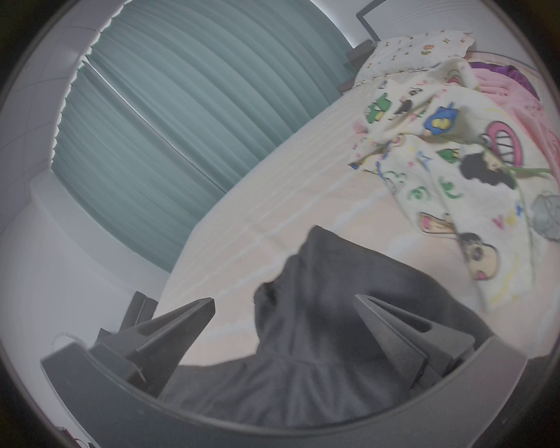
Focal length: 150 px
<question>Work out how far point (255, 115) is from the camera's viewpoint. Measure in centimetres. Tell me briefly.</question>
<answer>The distance from the camera to point (255, 115) is 104.4 cm.</answer>
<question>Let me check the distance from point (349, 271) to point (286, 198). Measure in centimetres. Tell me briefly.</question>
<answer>The estimated distance from point (286, 198) to point (349, 271) is 23.0 cm.</answer>
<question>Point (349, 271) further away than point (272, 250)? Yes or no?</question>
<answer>no</answer>
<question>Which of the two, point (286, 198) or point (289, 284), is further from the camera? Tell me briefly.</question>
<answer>Comparing point (286, 198) with point (289, 284), the object at greater depth is point (286, 198).</answer>
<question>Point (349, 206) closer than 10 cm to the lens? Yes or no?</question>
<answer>no</answer>
